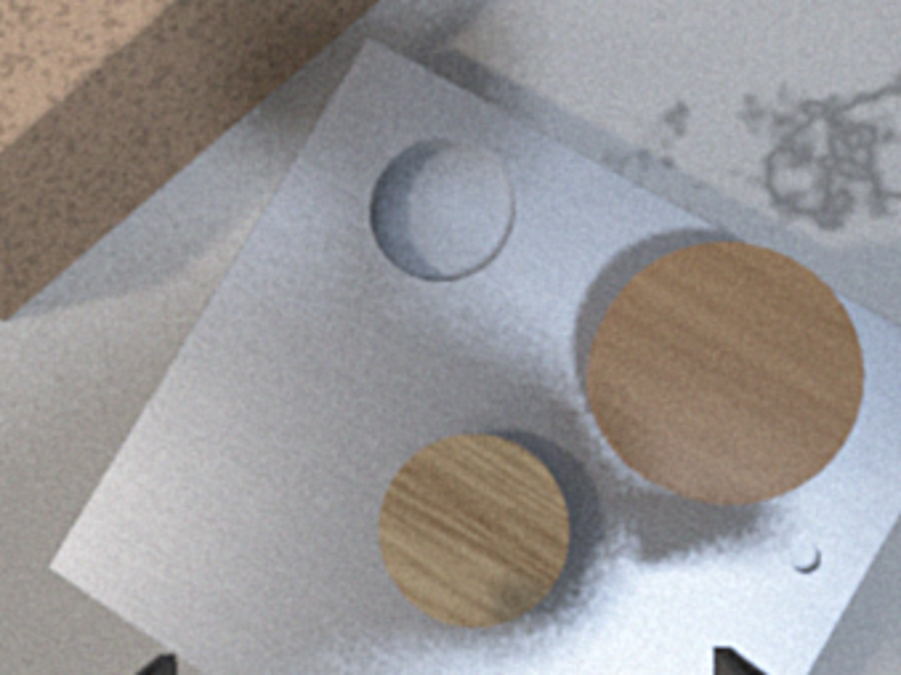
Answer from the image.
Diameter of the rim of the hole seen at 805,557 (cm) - 0.7 centimeters
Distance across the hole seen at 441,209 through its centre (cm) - 3.5 centimeters
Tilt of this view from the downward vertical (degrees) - 8 degrees
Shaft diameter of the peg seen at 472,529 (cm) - 4.2 centimeters
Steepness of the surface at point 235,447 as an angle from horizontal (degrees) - 0 degrees
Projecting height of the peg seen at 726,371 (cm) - 2.5 centimeters
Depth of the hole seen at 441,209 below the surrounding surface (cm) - 0.9 centimeters
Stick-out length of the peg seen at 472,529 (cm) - 0.9 centimeters
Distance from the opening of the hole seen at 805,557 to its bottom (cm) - 0.3 centimeters
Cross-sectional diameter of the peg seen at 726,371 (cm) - 5.3 centimeters
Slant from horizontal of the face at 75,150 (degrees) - 90 degrees
